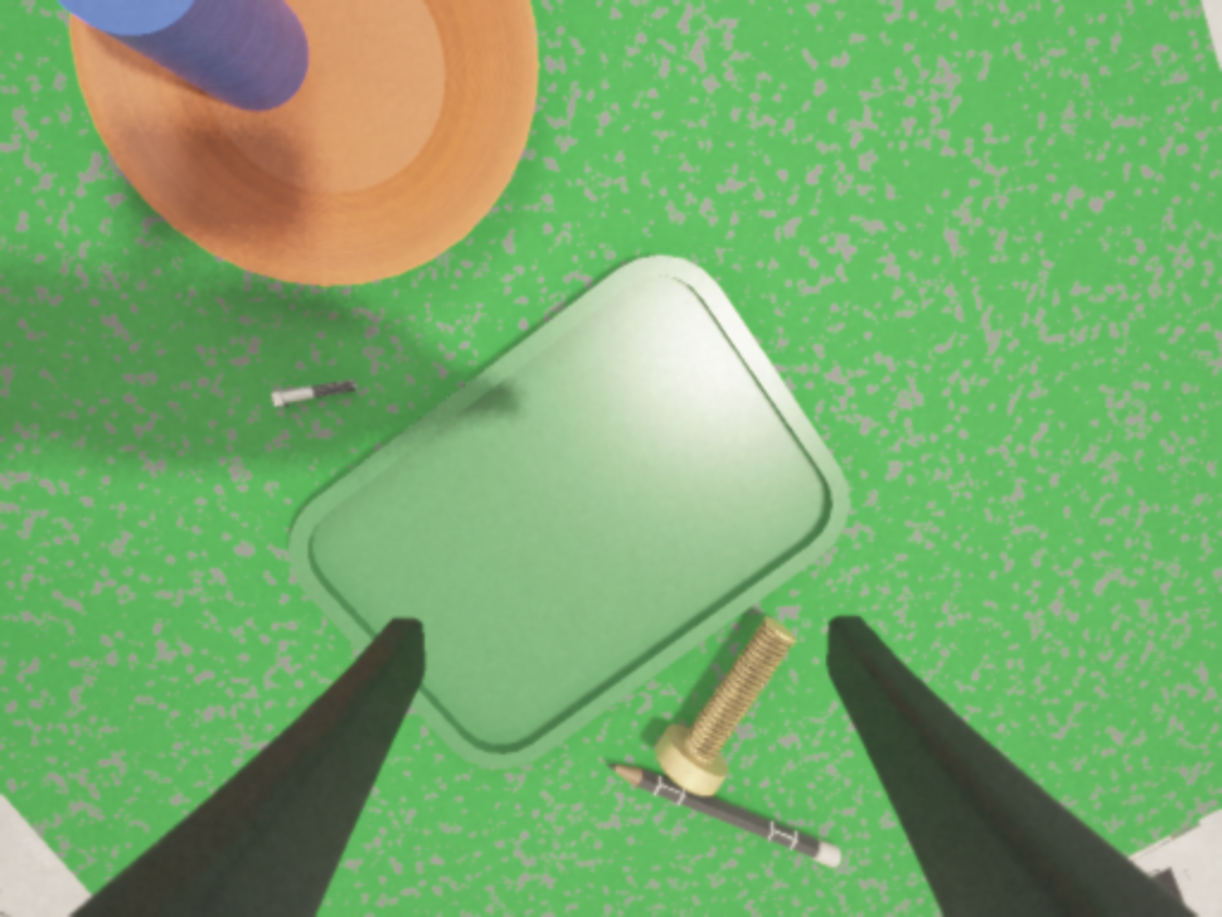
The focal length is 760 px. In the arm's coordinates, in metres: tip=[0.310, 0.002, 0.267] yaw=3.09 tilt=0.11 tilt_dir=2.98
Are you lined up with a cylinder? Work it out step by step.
Cylinder: at (213, 44)
Going straight down, the gripper lands at: (572, 428)
Error right in the image ≈ -0.095 m
Error up in the image ≈ 0.118 m
Image right, in the arm's axes = (cos(yaw), sin(yaw)) = (cos(3.09), sin(3.09)) = (-0.999, 0.052)
Image up, in the arm's axes = (-sin(yaw), cos(yaw)) = (-0.052, -0.999)
Move = error right · image right + error up · image up = -0.095 · (-0.999, 0.052) + 0.118 · (-0.052, -0.999) = (0.089, -0.123) m
Target = tip + move = (0.310, 0.002) + (0.089, -0.123) = (0.399, -0.121) m
Distance to move = √(0.089² + (-0.123)²) = 0.152 m
Lined up (within 0.02 m)? 0.152 ≥ 0.02, so no
